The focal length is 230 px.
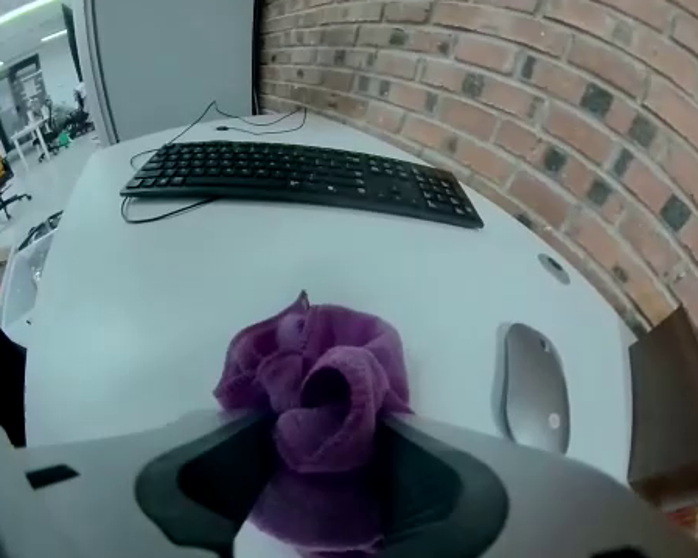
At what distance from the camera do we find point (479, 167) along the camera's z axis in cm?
39.1

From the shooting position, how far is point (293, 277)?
0.174m

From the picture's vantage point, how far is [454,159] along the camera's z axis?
420mm

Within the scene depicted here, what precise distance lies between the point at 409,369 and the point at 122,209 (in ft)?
1.088

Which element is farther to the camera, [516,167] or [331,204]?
[516,167]

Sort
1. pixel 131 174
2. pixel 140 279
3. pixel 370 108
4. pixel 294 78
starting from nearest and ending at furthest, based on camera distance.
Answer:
pixel 140 279 → pixel 131 174 → pixel 370 108 → pixel 294 78

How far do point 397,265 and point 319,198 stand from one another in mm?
108

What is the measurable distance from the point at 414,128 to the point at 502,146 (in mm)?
187

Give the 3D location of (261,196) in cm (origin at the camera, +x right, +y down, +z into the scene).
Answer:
(-9.2, -9.0, 23.5)

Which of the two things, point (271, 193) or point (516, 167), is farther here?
point (516, 167)

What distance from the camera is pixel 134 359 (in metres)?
0.104

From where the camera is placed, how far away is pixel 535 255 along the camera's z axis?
0.291 metres

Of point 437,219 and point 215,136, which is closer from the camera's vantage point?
point 437,219

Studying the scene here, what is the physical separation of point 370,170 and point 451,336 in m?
0.223

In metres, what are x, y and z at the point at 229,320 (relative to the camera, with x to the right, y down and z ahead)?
(-0.077, 0.027, 0.138)

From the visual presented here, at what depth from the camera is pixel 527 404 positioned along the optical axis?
4.59 inches

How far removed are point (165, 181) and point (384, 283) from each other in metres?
0.260

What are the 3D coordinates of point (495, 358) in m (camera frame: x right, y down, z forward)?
(0.112, 0.058, 0.159)

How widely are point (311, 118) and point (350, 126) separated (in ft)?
0.380

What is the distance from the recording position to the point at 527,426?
0.355ft

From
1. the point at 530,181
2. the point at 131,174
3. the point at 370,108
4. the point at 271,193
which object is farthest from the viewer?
the point at 370,108

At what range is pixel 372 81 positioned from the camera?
18.27 inches

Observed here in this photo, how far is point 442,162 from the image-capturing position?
44.1 cm
